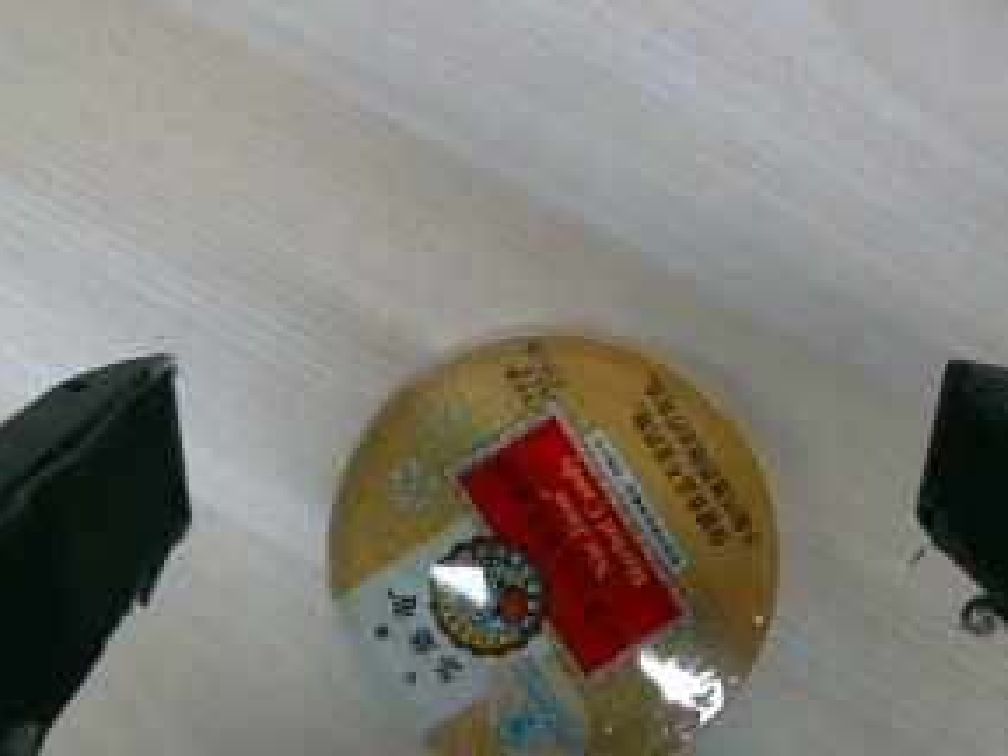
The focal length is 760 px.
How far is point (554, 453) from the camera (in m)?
0.12
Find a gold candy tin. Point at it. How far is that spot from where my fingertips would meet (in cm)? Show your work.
Where the fingertips would meet: pixel (544, 393), depth ≈ 11.2 cm
Gold candy tin: pixel (551, 540), depth ≈ 12.0 cm
Forward = object depth − fingertip depth = 12.0 − 11.2 = 0.8 cm
Right of the fingertips ≈ 0.2 cm
Down from the fingertips ≈ 2.4 cm
Total distance = √(forward² + right² + down²) = √(0.8² + 0.2² + 2.4²) = 2.5 cm
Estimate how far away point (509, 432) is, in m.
0.12
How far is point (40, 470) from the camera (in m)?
0.07
